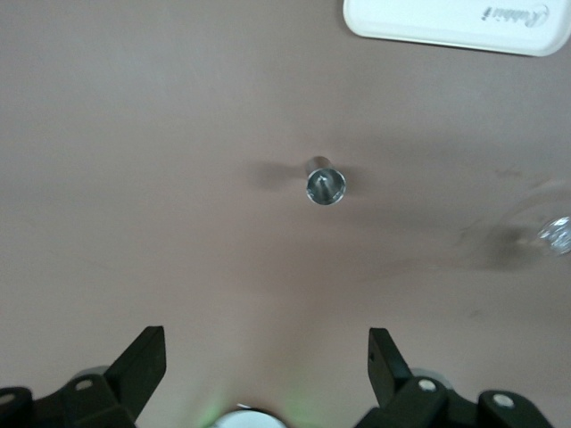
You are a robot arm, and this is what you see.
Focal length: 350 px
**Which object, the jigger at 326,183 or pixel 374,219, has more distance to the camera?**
Pixel 374,219 is further.

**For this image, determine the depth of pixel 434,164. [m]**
Its depth is about 0.527 m.

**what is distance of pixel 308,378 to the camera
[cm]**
It's about 65.3 cm away.

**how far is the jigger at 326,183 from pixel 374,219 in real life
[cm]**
Close to 16.7 cm.

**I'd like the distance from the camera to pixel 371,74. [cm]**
Somewhere near 48.5 cm.

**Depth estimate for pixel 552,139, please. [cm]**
Maybe 51.7 cm.

